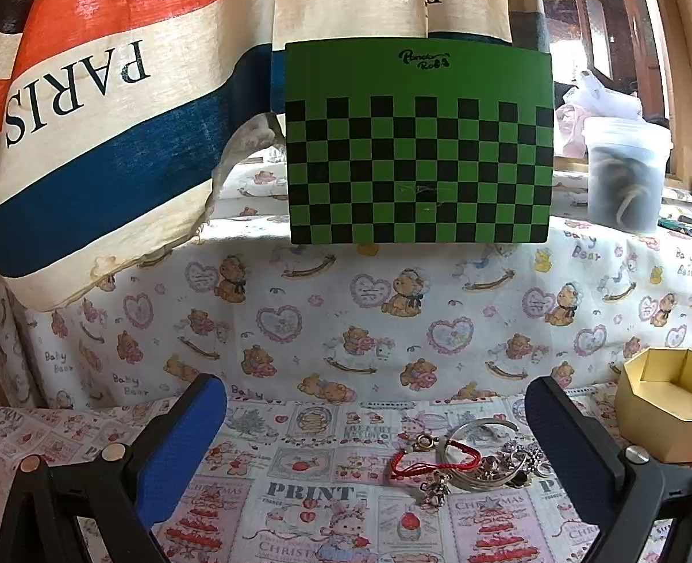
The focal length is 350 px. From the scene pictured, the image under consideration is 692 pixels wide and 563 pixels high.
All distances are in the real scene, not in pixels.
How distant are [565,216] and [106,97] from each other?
16.82 inches

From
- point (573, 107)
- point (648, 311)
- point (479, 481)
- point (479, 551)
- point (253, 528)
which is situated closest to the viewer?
point (479, 551)

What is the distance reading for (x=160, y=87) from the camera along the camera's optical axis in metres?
0.207

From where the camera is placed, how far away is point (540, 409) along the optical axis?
0.090 metres

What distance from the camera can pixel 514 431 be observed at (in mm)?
230

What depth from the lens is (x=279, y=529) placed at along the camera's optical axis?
6.36 inches

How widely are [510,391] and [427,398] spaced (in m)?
0.076

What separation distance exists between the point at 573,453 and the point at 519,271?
0.632ft

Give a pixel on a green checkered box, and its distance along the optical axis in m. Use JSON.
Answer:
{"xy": [420, 149], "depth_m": 0.198}

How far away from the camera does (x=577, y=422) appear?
0.232 feet

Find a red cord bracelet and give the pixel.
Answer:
(432, 461)

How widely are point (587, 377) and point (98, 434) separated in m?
0.451

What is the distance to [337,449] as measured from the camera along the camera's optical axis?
8.95 inches

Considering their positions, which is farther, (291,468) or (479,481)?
(291,468)

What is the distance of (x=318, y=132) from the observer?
19.9 cm

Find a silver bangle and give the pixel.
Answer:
[481,428]

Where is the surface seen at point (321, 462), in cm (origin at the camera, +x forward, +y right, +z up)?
(21.6, -1.8, -12.2)

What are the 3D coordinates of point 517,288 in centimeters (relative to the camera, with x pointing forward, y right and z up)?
(24.4, 12.9, -0.6)

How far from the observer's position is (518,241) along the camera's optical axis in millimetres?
213

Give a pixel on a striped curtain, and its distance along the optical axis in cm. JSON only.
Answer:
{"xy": [145, 63], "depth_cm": 19.3}

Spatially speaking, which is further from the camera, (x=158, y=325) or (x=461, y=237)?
(x=158, y=325)
